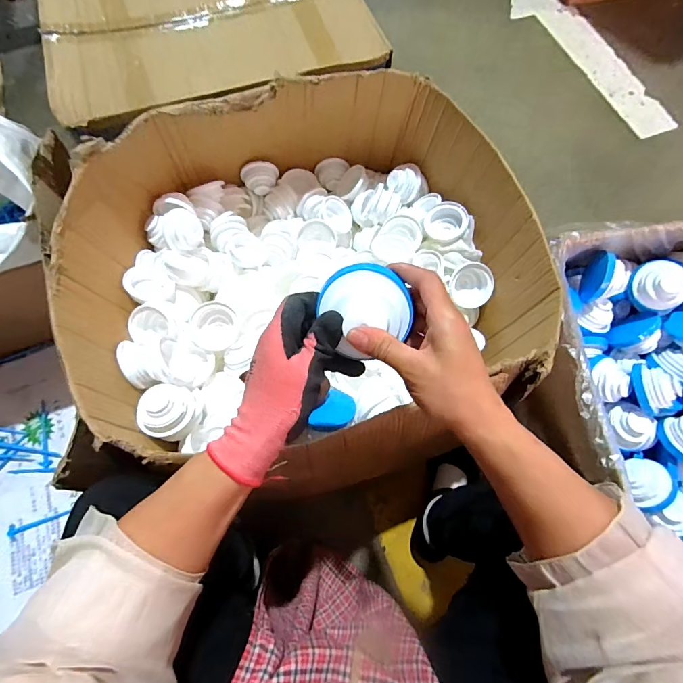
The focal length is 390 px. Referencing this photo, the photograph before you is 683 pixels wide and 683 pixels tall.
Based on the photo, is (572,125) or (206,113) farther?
(572,125)

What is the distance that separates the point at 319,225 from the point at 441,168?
0.243 metres

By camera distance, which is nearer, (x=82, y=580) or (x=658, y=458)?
(x=82, y=580)

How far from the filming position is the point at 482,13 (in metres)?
1.274

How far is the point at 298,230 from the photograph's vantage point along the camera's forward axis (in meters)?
0.744

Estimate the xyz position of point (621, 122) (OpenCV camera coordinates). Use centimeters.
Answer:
(79.7, -62.5, 111.5)

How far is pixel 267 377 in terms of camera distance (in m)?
0.298

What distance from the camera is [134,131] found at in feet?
1.890

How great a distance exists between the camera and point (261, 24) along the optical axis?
0.742 metres

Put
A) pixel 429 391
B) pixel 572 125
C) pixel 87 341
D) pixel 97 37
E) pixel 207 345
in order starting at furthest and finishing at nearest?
pixel 572 125
pixel 97 37
pixel 207 345
pixel 87 341
pixel 429 391

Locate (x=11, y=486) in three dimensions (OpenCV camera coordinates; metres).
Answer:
(-0.621, 0.273, 0.736)

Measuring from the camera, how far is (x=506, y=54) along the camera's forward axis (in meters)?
1.242

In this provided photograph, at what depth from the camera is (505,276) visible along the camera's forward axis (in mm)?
621

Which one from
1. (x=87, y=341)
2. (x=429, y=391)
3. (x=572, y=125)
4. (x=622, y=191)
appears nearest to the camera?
(x=429, y=391)

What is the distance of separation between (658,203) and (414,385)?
110.4cm

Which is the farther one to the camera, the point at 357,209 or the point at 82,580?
the point at 357,209

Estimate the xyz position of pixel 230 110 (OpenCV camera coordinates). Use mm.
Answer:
(-177, -366, 621)

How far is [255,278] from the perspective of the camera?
0.721 metres

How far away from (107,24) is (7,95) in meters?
0.670

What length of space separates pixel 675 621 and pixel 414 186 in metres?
0.678

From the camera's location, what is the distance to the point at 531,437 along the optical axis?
26.5 cm

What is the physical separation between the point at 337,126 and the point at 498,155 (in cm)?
30.9

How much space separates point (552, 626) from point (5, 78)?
1709 mm
